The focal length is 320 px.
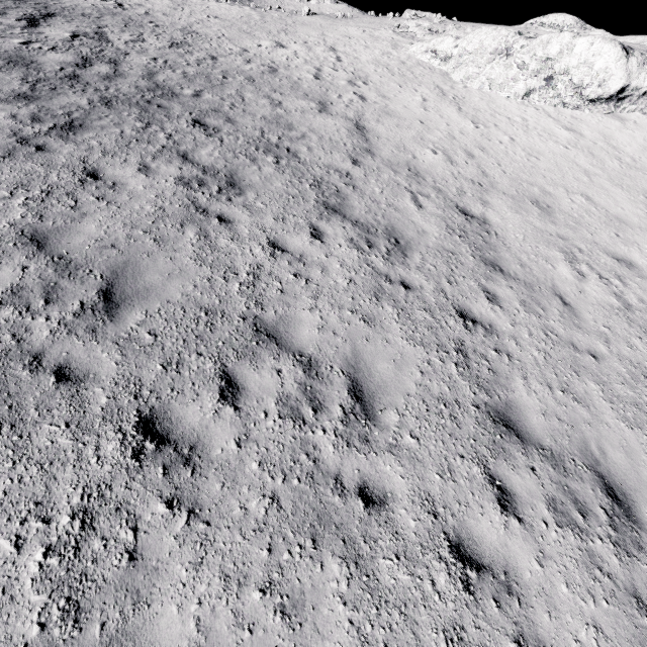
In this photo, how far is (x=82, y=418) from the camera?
3.82m

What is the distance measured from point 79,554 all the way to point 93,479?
67 cm

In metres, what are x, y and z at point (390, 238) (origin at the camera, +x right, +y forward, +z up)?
(1.61, 7.73, 2.04)

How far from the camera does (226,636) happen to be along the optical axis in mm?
3041

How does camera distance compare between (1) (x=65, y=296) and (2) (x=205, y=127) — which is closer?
(1) (x=65, y=296)

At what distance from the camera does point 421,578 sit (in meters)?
3.71

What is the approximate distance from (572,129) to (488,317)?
13291mm

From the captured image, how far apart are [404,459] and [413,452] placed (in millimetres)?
189

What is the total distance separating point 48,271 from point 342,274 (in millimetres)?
4868

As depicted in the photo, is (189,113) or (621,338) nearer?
(621,338)

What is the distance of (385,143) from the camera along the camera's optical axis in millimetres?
11484

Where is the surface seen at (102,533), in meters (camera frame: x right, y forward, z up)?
(-2.22, 3.25, -2.10)

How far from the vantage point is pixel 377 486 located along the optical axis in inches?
166

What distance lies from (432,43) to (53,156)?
68.8 feet

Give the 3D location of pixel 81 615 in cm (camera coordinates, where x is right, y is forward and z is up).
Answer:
(-216, 289, -260)

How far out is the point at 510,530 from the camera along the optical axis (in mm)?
4270

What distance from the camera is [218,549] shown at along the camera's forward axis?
3402 millimetres

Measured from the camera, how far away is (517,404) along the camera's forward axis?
556cm

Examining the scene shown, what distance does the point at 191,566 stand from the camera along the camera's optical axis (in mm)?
3268

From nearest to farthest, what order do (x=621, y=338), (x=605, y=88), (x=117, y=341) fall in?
(x=117, y=341), (x=621, y=338), (x=605, y=88)

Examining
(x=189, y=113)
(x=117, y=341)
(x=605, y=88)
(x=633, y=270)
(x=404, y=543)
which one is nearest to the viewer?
(x=404, y=543)

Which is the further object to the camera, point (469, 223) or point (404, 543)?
point (469, 223)

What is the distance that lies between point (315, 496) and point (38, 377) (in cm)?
370
